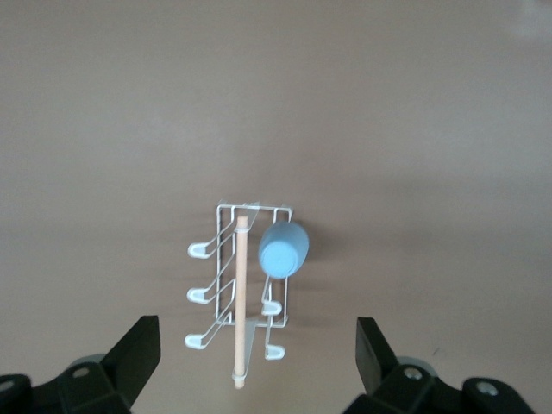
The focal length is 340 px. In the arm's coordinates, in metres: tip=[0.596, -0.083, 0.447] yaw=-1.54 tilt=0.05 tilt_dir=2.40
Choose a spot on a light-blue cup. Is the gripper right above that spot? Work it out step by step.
Light-blue cup: at (285, 241)
Going straight down, the gripper lands at: (282, 214)
Gap right in the image ≈ 0.008 m
Gap up in the image ≈ -0.016 m
Image right, in the arm's axes = (cos(yaw), sin(yaw)) = (cos(-1.54), sin(-1.54)) = (0.031, -1.000)
Image up, in the arm's axes = (-sin(yaw), cos(yaw)) = (1.000, 0.031)
Move = gap right × image right + gap up × image up = 0.008 × (0.031, -1.000) + (-0.016) × (1.000, 0.031) = (-0.016, -0.008) m
Target = tip + move = (0.596, -0.083) + (-0.016, -0.008) = (0.580, -0.091) m
Distance to move = √((-0.016)² + (-0.008)²) = 0.018 m
Lined up (within 0.02 m)? 0.018 < 0.02, so yes
